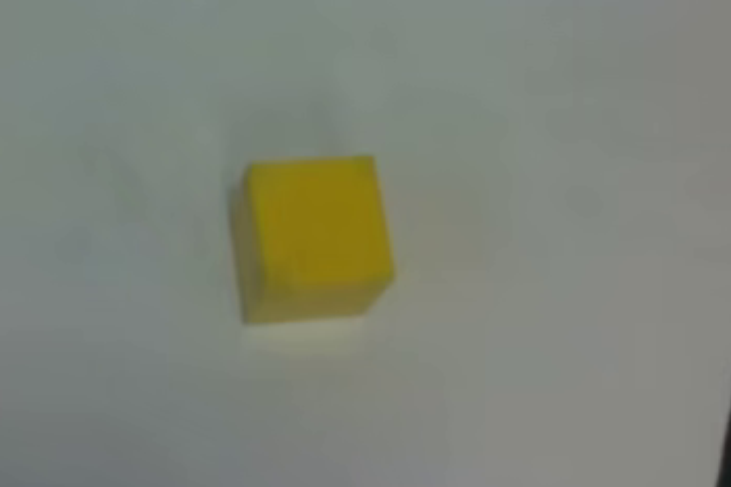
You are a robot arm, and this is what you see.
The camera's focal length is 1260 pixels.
Compared with the fingertips, the yellow block at (313,238) sits off to the side by 0.022 metres to the right.
In the pointing direction, the distance still to close between the jaws and the yellow block at (313,238) is 0.220 metres.
